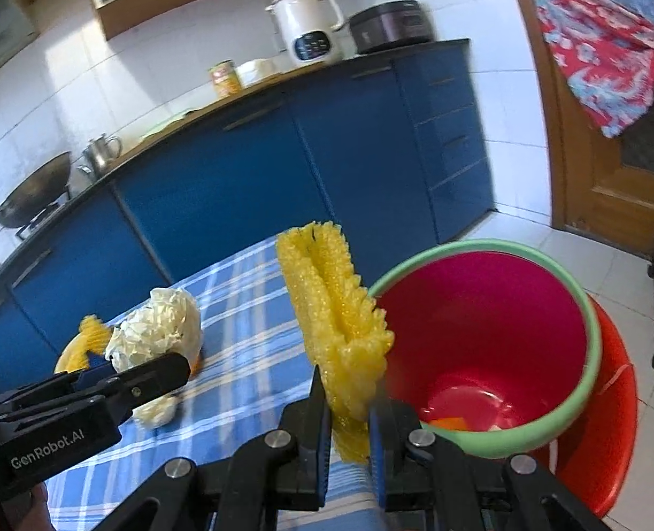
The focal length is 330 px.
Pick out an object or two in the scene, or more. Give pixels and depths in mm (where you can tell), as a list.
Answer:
- bin (489, 344): 398 mm
- yellow foam net (337, 322)

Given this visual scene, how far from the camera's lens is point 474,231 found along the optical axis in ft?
4.192

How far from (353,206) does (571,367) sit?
77.2 cm

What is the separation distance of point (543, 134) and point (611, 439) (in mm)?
1138

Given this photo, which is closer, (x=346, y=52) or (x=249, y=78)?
(x=249, y=78)

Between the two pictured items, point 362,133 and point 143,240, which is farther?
point 362,133

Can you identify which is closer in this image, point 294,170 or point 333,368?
point 333,368

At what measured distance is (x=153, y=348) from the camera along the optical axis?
0.151 m

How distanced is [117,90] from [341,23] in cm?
81.5

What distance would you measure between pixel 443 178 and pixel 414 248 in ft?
0.935

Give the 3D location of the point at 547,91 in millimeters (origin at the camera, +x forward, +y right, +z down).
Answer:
(810, 724, -610)

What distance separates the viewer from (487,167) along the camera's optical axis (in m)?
1.230

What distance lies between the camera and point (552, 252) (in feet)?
3.292

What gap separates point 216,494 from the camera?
0.196 feet

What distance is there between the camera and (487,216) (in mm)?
1330

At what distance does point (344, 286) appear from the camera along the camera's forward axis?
110 mm

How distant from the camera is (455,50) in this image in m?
0.965

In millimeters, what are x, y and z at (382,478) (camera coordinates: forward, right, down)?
(64, 12, 49)
